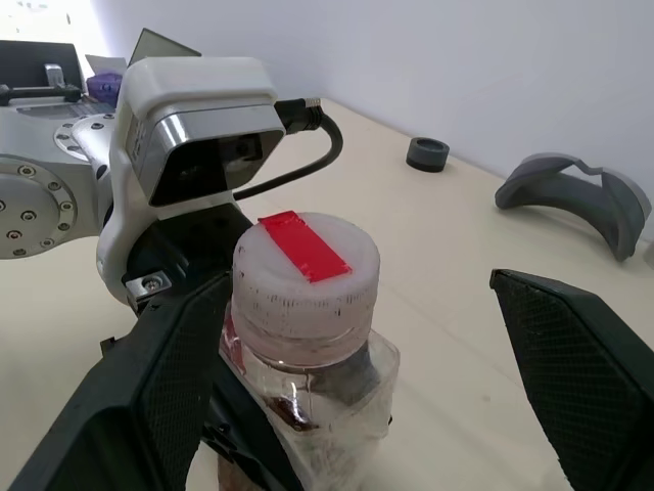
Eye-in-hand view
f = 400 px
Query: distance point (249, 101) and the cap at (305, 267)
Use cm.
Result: Estimated: 5.5 cm.
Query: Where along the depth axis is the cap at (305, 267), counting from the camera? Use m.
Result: Maybe 0.111 m.
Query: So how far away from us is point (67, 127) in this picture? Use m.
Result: About 0.194 m.
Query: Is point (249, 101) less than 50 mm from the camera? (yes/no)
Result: No
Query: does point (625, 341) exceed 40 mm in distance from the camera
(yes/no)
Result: Yes
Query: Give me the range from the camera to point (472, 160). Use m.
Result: The camera is 0.683 m from point (472, 160).
